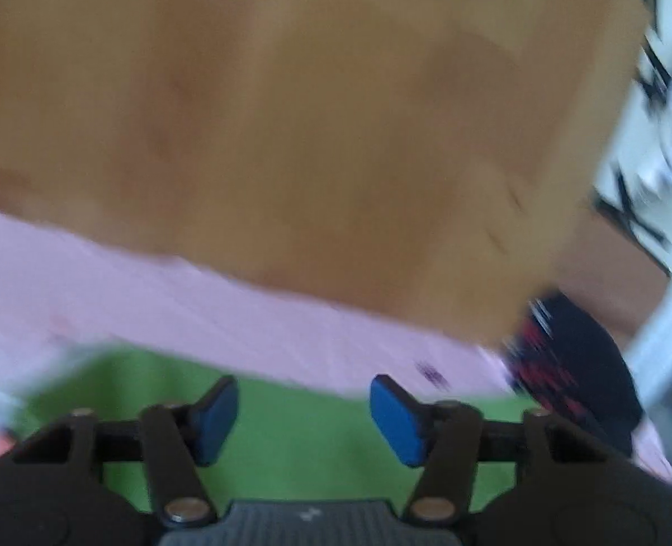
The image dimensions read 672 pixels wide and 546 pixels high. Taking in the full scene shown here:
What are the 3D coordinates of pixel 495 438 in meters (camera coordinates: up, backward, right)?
(-0.039, -0.089, 0.039)

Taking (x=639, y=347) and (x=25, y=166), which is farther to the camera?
(x=639, y=347)

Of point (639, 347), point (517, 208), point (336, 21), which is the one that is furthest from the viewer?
point (639, 347)

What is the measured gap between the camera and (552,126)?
0.395 metres

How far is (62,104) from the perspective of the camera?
12.80 inches

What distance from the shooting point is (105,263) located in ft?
1.162

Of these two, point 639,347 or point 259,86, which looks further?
point 639,347

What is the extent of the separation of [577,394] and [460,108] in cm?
32.6

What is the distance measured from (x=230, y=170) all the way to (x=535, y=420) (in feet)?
1.181

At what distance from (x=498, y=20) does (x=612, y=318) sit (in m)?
0.464

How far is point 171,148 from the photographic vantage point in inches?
14.51

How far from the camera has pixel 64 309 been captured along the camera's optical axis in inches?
11.00

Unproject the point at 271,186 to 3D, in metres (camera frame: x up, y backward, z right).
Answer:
(0.085, -0.399, -0.062)

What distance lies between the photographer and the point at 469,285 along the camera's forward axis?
1.566 feet

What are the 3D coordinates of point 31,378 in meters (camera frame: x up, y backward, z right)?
(-0.067, -0.211, -0.197)

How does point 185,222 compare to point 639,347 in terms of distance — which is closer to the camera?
point 185,222

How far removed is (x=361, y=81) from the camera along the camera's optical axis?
1.166 feet

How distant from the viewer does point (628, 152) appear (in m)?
0.431

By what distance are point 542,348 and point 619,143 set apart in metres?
0.281

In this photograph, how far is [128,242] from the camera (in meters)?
0.402

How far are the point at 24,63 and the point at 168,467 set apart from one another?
0.438m

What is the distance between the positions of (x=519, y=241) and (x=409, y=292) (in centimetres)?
14.6

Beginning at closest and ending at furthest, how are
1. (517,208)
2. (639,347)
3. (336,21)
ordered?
(336,21) < (517,208) < (639,347)
